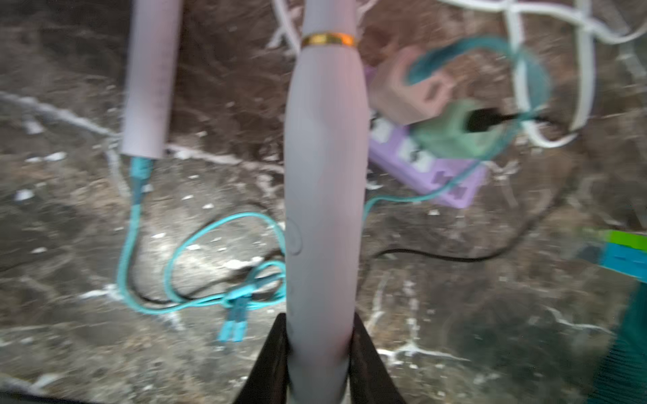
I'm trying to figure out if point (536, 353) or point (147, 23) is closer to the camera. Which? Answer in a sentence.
Depth-wise, of point (536, 353) and point (147, 23), the nearer is point (147, 23).
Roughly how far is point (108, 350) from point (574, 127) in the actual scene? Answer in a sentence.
The actual distance between point (108, 350) and point (574, 127) is close to 0.545 meters.
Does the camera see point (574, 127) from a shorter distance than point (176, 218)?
No
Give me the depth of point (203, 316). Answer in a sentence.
From the lens, point (203, 316) is about 0.193 meters away.
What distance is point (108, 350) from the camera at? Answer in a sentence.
Point (108, 350) is at a depth of 0.176 meters.
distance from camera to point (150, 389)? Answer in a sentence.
The image puts point (150, 389) at a depth of 0.188 meters.
